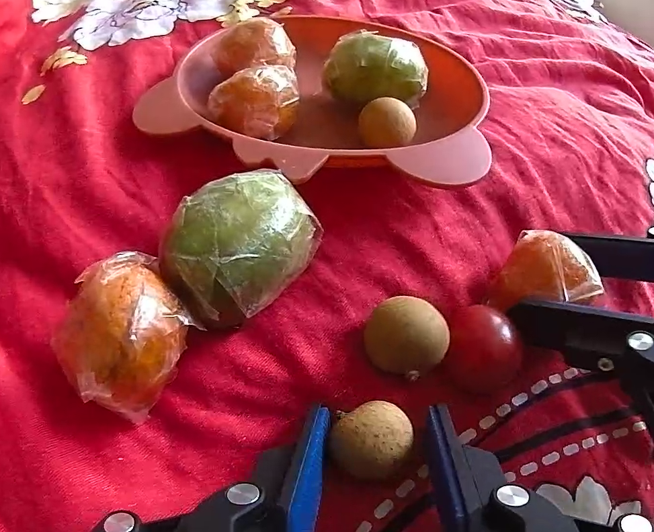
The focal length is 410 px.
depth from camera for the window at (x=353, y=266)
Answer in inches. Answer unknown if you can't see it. unknown
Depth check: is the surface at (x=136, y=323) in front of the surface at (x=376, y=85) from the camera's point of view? yes
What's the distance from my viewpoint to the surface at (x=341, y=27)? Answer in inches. approximately 9.0 in
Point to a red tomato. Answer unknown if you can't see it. (x=484, y=347)
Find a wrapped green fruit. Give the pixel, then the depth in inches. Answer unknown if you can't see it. (x=238, y=253), 4.6 in
